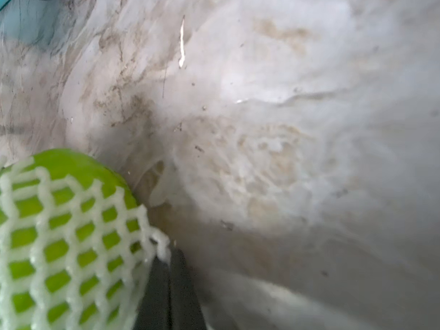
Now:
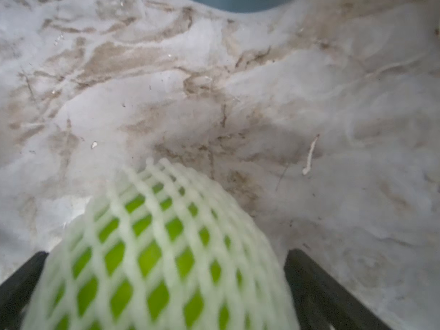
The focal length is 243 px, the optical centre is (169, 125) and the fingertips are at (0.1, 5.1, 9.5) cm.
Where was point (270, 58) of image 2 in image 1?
out of view
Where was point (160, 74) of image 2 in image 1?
[88, 47]
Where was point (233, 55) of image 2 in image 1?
out of view
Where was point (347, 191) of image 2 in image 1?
[224, 59]
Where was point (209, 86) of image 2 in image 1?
[110, 35]
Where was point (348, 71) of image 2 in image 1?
out of view
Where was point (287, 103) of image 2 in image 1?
[155, 5]
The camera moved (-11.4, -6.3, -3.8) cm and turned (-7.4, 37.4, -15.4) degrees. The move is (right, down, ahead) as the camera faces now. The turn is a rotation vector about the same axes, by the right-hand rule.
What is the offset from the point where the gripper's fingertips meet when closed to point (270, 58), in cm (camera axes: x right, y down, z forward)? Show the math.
In image 1: out of view, so can't triangulate
Depth ≈ 12.2 cm
Right of the camera ≈ 5.1 cm
Down from the camera ≈ -3.1 cm
From the fingertips = (right, down, depth) - fingertips = (5.1, -3.1, 12.2) - (0.1, 5.1, 9.5) = (5.0, -8.2, 2.7) cm
Between the fingers? no
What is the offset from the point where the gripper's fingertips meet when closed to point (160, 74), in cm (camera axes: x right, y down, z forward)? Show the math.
In image 1: (88, 47)
Lens distortion: small
Corrected for the turn = (88, 47) rotated by (7.4, -37.4, 15.4) degrees = (-147, -121)
Parallax in x = -147 - 160 = -307 px
Pixels from centre = -147 - 169 = -316 px
Depth = (focal length * move right - pixels from centre * move ahead) / parallax = (243 * (-11.4) - (-316) * (-3.8)) / (-307) = (-2770.2 - 1200.8) / (-307) = -3971 / (-307) = 12.9 cm
Right of the camera ≈ -0.5 cm
Down from the camera ≈ -2.5 cm
From the fingertips = (right, down, depth) - fingertips = (-0.5, -2.5, 12.9) - (0.1, 5.1, 9.5) = (-0.6, -7.6, 3.4) cm
Between the fingers? no
